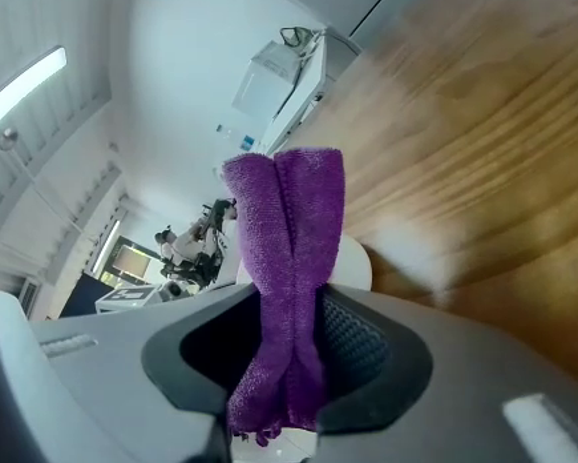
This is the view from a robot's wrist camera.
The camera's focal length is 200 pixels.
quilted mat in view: No
